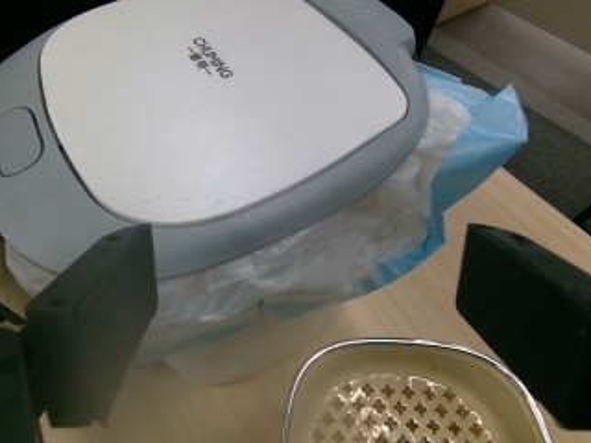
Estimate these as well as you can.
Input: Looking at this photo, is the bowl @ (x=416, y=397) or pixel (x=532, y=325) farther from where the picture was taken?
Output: The bowl @ (x=416, y=397).
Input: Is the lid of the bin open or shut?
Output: The lid is shut.
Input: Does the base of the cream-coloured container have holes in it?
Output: Yes, its base is perforated with a pattern of holes.
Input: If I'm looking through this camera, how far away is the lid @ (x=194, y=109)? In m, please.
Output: Approx. 0.171 metres.
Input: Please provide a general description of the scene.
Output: A bin with a white and grey top, lined with translucent and blue plastic bags, stands on a light wood-patterned surface. In front of it is a cream-coloured basket with a shiny rim and a perforated base. Two dark gripper fingers extend into view from the left and right sides.
